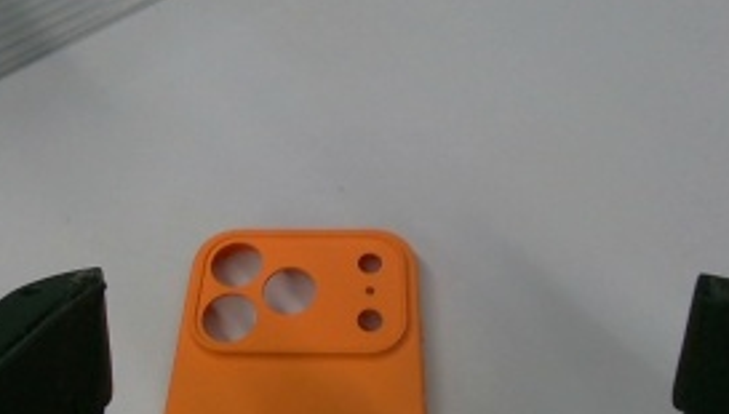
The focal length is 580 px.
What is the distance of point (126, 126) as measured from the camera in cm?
24.6

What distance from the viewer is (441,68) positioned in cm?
26.5

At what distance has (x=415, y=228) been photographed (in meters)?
0.213

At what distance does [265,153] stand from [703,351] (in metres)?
0.180

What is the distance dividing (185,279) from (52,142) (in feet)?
0.315

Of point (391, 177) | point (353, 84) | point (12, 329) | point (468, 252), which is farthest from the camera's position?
point (353, 84)

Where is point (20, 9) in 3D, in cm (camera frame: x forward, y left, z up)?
(29.4, 17.7, 10.2)

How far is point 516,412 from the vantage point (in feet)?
0.566

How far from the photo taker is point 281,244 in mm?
193

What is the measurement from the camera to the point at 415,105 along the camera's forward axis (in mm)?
251

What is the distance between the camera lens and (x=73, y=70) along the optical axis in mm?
269

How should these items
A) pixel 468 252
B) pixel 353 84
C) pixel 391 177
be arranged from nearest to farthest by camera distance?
pixel 468 252
pixel 391 177
pixel 353 84

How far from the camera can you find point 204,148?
0.779ft

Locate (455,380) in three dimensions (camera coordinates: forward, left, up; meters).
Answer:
(0.179, -0.028, -0.054)

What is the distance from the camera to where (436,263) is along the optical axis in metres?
0.204

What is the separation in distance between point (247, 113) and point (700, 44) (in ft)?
0.673

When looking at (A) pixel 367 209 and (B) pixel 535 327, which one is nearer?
(B) pixel 535 327

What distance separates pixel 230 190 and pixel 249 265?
0.044 meters

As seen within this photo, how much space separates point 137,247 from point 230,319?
0.055m

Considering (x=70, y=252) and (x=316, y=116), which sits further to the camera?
(x=316, y=116)

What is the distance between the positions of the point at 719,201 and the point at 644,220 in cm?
3.0

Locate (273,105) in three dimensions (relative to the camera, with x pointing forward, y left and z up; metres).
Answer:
(0.252, 0.040, 0.044)

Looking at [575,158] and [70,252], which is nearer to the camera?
[70,252]
